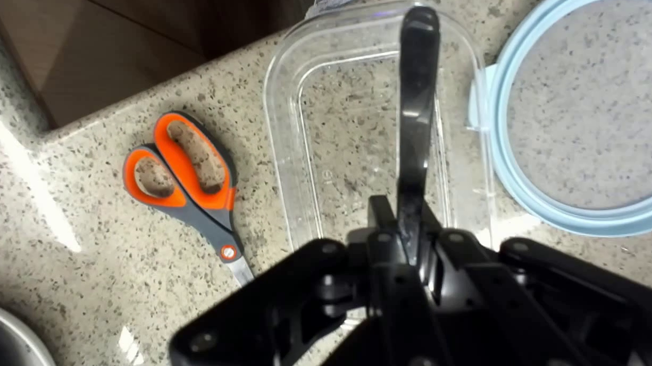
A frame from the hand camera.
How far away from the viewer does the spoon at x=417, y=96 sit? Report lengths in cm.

13.0 centimetres.

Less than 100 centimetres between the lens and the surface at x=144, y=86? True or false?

True.

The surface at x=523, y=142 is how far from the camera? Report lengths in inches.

11.3 inches.

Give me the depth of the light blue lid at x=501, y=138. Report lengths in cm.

27.8 centimetres.

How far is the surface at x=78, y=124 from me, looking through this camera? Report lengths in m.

0.286 metres.

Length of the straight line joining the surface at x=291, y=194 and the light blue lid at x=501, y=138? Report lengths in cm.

15.8 centimetres.

